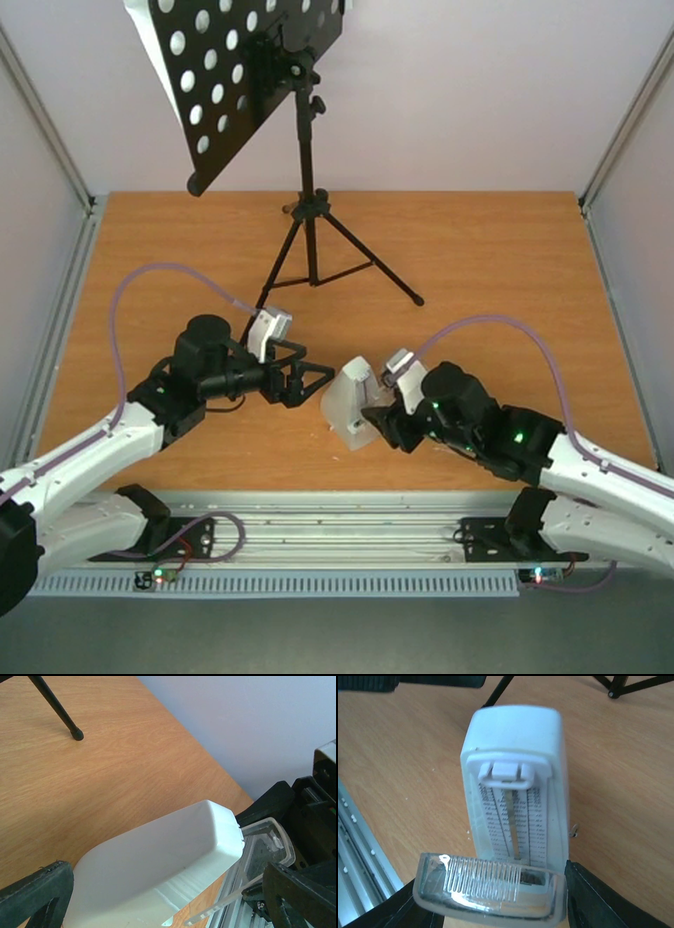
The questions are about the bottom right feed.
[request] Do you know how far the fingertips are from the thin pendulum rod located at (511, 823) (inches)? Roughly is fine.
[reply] Something like 1 in.
